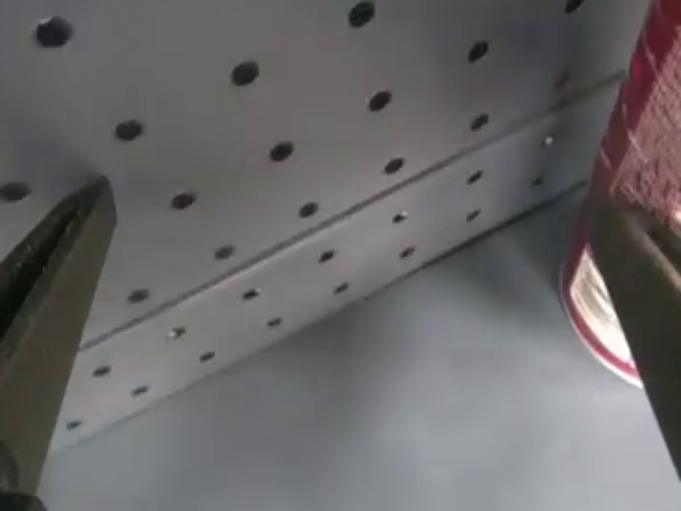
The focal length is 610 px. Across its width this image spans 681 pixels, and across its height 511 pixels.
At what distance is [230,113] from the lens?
121 mm

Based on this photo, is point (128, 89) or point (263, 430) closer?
point (128, 89)

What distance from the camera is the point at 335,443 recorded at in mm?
188

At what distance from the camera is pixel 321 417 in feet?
0.630

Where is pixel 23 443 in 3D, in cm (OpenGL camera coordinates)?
(-4.5, -2.7, -8.3)

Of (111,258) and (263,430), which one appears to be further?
(263,430)

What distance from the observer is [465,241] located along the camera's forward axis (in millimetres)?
216

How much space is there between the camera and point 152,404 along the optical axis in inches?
7.96

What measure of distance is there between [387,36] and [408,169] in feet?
0.152

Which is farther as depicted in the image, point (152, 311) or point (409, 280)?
point (409, 280)

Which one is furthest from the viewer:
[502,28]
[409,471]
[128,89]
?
[409,471]

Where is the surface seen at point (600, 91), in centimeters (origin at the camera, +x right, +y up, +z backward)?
(7.4, 4.7, -17.6)

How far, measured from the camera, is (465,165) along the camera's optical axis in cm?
17.6

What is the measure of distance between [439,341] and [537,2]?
106 mm

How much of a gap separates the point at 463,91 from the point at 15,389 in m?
0.117

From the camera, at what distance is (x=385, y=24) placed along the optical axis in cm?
12.1

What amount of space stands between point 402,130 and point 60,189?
0.080 m

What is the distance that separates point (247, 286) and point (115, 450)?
0.248 feet

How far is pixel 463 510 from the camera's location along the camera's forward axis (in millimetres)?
175

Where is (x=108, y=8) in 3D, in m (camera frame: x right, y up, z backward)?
(-0.037, 0.039, -0.092)

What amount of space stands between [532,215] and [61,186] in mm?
161

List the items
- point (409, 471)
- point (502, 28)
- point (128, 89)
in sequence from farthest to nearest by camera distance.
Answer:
point (409, 471) → point (502, 28) → point (128, 89)

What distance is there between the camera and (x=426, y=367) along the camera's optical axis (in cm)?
19.6
